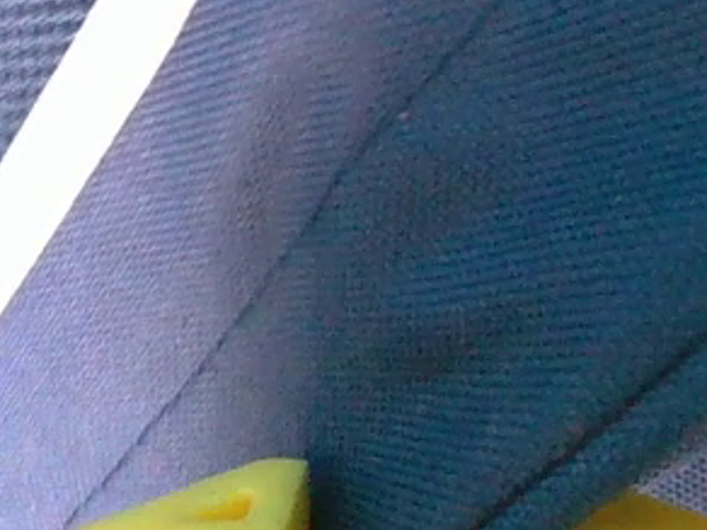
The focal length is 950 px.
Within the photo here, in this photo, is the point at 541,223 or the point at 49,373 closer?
the point at 541,223

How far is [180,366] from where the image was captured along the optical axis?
0.108 metres

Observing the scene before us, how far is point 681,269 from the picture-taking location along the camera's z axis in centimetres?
7.1

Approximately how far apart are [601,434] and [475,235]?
0.021 metres

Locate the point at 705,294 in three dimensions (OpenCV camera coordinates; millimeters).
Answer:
(26, 2, 69)

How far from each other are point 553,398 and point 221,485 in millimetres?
30

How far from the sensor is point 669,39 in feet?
0.244

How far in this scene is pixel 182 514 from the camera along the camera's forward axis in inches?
3.18

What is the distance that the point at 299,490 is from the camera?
0.085 meters

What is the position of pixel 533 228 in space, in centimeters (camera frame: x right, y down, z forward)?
(1.5, -0.3, 8.0)

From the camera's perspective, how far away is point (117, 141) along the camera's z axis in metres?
0.104

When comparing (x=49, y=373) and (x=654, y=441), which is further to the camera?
(x=49, y=373)

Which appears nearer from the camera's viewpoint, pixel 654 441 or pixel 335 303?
pixel 654 441

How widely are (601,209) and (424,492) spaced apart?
2.8 centimetres

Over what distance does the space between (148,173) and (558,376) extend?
2.04 inches

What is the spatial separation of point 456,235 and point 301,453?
0.027 metres

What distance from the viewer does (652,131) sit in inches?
2.95

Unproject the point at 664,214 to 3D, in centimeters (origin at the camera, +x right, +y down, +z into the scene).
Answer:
(2.4, -0.4, 7.3)

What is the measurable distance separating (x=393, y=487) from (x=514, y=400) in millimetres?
14

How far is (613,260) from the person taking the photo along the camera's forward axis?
75 mm

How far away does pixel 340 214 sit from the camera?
94 mm
